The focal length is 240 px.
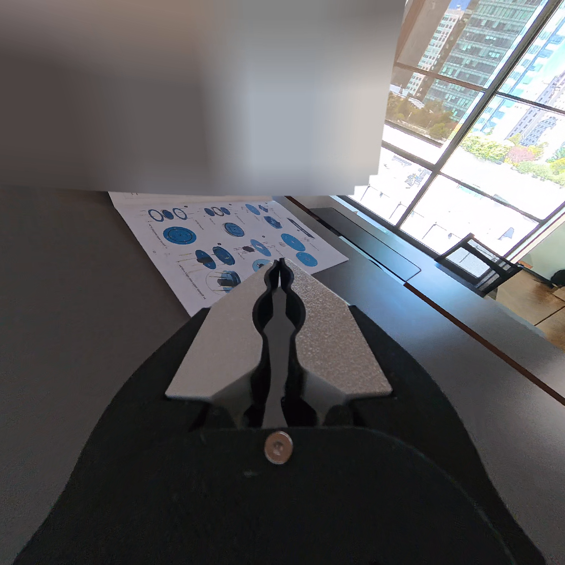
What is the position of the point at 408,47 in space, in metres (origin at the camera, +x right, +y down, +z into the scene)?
(1.458, -2.730, 2.754)

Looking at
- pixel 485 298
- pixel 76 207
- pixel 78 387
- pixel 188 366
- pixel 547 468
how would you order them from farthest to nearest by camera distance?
pixel 485 298, pixel 76 207, pixel 547 468, pixel 78 387, pixel 188 366

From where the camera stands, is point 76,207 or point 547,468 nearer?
point 547,468

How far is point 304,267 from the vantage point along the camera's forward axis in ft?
1.142

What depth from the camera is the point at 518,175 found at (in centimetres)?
245.1

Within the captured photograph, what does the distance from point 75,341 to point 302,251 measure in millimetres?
291

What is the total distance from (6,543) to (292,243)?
0.364 m

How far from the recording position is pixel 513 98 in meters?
2.325

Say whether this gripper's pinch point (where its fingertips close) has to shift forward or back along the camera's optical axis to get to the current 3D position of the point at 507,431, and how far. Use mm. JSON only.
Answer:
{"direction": "forward", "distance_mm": 89}

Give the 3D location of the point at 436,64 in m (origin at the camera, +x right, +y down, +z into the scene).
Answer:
(1.713, -2.416, 2.631)

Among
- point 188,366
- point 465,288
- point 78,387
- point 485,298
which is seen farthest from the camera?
point 485,298

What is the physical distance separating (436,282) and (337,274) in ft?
0.784

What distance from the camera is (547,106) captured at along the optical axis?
2.198m

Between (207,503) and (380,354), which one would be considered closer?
(207,503)

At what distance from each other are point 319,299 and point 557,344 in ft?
10.445

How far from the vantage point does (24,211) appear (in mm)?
251

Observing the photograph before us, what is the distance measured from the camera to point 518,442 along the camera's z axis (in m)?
0.236

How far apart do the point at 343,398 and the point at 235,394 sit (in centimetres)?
3.0

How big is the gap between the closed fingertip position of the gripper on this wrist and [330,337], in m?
0.080

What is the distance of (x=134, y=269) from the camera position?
0.242 m

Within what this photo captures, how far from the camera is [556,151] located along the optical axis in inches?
88.19

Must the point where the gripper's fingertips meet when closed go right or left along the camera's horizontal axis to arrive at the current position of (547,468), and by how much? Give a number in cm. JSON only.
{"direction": "right", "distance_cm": 25.3}

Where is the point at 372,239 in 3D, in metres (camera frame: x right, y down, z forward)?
(0.198, -0.095, 0.522)

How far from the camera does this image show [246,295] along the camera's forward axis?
10.3 cm

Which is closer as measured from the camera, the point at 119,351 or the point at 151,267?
the point at 119,351

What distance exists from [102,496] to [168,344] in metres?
0.041

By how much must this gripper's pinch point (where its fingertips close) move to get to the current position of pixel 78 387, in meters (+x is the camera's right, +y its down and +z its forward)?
(-0.131, 0.082, 0.001)
